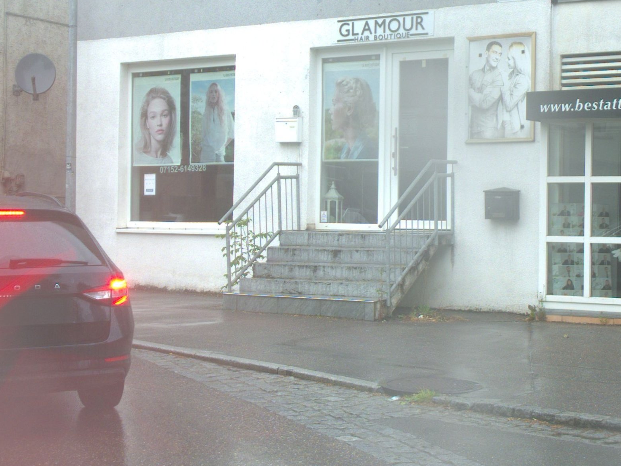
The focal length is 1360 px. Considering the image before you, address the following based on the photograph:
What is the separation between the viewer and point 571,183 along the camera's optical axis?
15.2 meters

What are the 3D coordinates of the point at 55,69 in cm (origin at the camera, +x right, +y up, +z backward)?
(-419, 267, -2227)

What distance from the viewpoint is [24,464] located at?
8.03m

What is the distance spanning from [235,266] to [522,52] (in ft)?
16.4

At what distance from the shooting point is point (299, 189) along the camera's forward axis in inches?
700

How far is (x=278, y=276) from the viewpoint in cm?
1664

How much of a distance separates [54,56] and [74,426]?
48.8 ft

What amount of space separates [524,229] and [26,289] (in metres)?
8.87

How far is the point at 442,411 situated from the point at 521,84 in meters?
6.99

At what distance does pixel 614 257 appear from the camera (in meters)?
15.6

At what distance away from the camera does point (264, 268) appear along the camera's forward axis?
1757cm

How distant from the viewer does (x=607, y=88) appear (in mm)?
15513

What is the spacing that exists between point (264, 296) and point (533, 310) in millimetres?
3143

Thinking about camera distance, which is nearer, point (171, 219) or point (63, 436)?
point (63, 436)

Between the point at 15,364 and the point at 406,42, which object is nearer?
the point at 15,364

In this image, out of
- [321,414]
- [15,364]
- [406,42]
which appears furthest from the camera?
[406,42]

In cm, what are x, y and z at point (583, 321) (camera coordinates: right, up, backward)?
(303, -97, -1513)

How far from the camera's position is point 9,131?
2216cm

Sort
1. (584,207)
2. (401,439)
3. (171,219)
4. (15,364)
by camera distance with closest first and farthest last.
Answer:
(15,364) < (401,439) < (584,207) < (171,219)

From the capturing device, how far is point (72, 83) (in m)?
23.6

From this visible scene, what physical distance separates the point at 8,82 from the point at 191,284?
18.5 feet

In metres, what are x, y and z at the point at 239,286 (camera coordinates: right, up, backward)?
(-0.96, -0.72, -18.40)

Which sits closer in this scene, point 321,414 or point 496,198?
point 321,414
